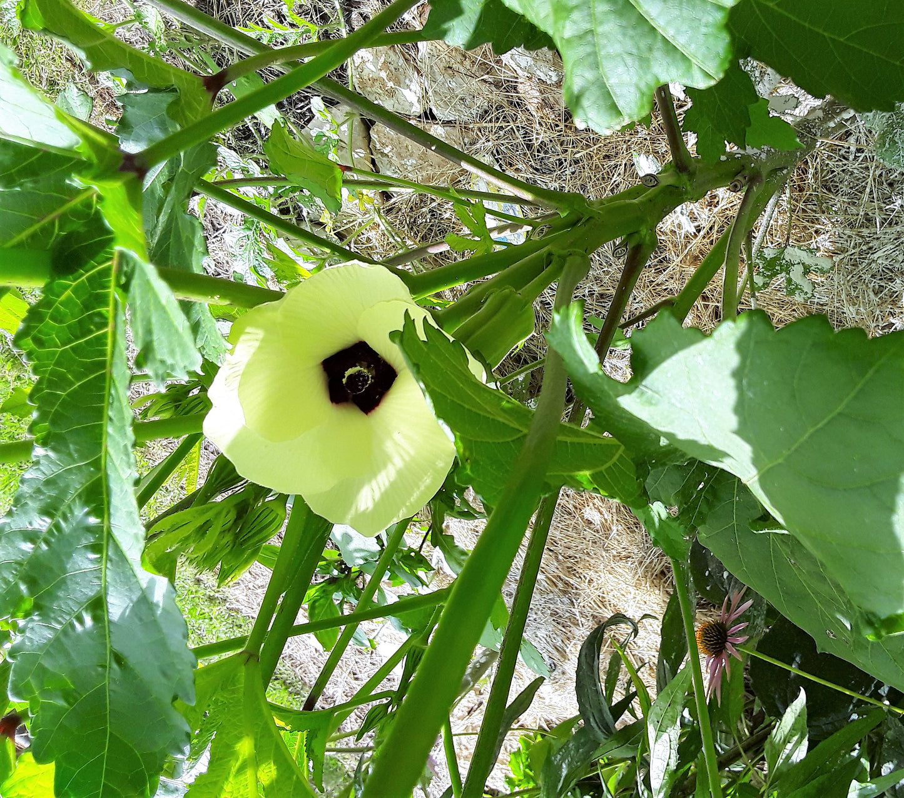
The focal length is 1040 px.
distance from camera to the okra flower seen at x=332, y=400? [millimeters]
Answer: 332 mm
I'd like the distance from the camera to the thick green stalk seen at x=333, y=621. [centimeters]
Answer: 39.8 cm
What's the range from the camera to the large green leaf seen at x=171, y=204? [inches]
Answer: 14.2 in
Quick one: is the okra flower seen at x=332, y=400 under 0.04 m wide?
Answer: no
